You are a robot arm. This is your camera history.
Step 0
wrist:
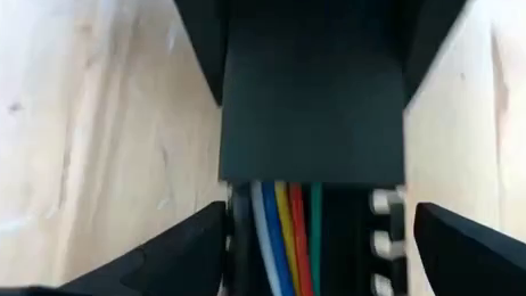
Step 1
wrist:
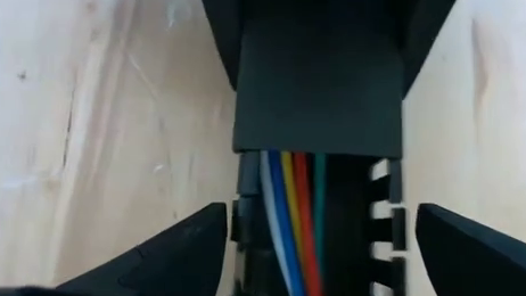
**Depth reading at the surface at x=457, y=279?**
Close to 0.062m.

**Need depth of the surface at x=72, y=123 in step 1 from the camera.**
Roughly 0.152m.

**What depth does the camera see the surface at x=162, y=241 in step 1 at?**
The depth is 0.077m.

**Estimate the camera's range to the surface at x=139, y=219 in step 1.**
Around 0.147m.

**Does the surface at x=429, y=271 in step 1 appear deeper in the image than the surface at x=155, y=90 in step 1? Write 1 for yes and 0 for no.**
0

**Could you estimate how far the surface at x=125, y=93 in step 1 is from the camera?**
I'd say 0.157m.

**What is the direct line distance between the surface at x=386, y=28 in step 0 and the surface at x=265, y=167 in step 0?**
I get 0.055m.

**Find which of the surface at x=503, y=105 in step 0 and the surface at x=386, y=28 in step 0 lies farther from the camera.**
The more distant is the surface at x=503, y=105 in step 0.

